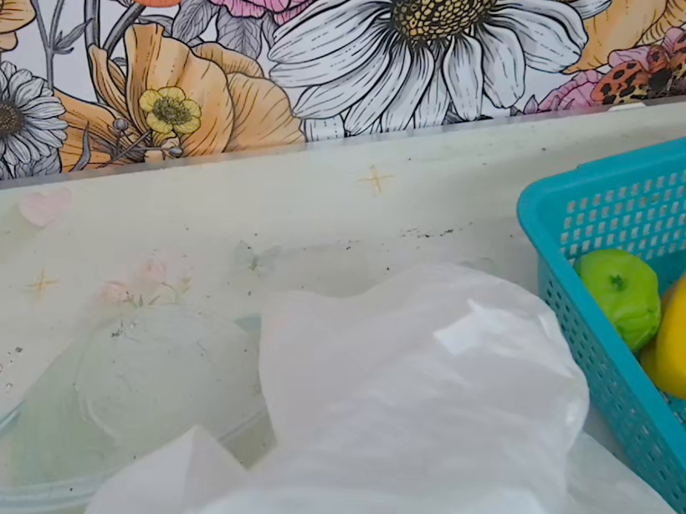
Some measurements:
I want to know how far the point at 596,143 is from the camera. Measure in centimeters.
60.1 centimetres
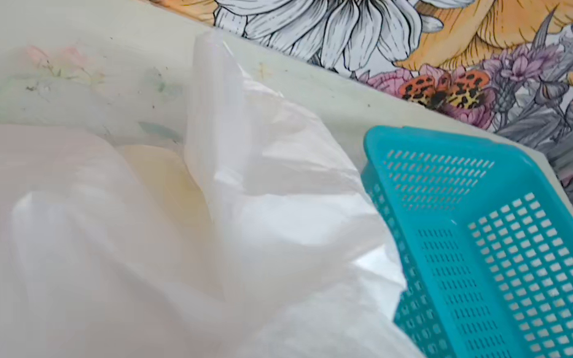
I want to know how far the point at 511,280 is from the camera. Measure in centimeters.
52.0 centimetres
